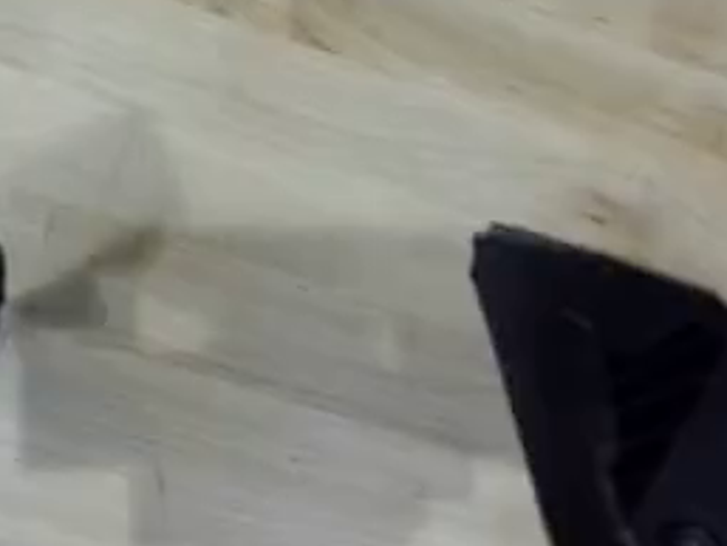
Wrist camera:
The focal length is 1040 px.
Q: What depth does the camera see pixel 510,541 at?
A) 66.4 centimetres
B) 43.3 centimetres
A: B)
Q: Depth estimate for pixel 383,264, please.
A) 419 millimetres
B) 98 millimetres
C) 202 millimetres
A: A)
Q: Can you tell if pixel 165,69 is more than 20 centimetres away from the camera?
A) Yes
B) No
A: A)
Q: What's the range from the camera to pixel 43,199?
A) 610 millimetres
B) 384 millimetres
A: B)
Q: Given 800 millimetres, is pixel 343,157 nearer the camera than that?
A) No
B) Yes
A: B)
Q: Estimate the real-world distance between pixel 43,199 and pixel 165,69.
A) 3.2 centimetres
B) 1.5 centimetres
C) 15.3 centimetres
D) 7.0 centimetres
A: D)
